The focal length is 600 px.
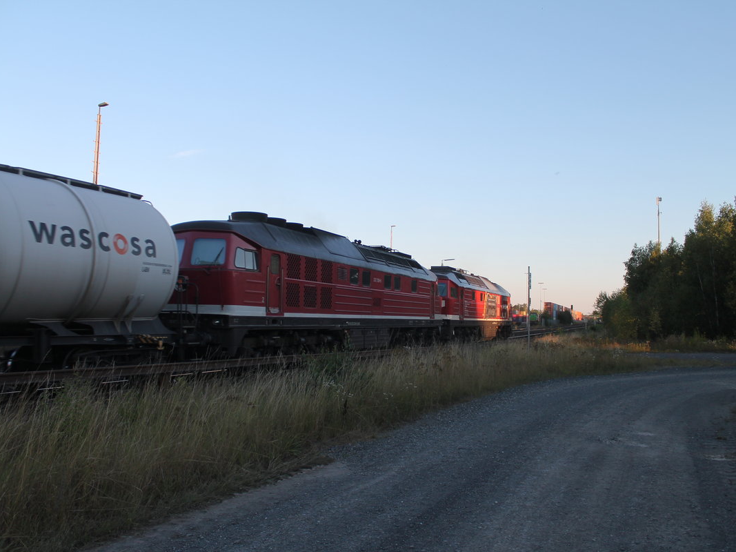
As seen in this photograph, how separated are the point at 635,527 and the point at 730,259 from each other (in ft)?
121

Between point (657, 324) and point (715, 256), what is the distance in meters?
5.73

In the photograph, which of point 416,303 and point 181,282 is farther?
point 416,303

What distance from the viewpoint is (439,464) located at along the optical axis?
7.12m

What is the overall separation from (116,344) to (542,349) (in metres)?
16.4

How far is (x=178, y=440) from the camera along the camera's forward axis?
640cm

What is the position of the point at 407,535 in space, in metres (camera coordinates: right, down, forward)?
(0.32, 2.09, 4.81)

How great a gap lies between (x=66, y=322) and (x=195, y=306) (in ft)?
11.6

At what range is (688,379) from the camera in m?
17.8

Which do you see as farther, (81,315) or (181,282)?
(181,282)

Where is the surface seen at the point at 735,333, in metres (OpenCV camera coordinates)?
(22.18, 3.48, 35.97)

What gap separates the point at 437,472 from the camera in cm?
673

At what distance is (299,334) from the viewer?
1578cm

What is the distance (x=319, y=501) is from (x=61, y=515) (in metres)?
2.20

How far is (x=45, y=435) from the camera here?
19.6ft

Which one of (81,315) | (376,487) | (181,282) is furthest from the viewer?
(181,282)

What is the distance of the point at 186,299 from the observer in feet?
41.7

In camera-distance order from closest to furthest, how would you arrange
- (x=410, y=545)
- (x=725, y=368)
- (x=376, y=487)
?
(x=410, y=545), (x=376, y=487), (x=725, y=368)

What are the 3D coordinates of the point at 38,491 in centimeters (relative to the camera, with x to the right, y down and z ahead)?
(-274, 179, 493)

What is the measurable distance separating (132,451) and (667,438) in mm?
7407

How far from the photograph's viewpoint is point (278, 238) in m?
14.6

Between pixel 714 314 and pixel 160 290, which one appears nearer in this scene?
pixel 160 290

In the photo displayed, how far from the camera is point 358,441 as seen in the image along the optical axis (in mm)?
8437
